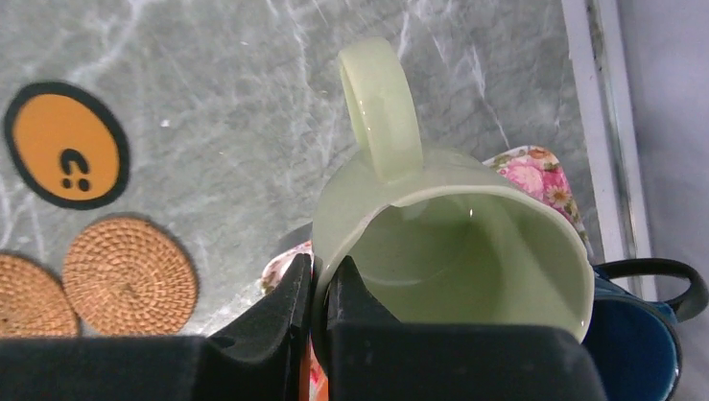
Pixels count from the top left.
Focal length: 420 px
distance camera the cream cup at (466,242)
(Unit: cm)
About 18.8 cm
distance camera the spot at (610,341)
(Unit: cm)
About 25.8 cm
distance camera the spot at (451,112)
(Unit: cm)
About 27.4 cm
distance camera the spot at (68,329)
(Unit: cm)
About 30.5 cm
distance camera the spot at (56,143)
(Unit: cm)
About 27.7 cm
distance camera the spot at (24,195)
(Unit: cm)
About 28.8 cm
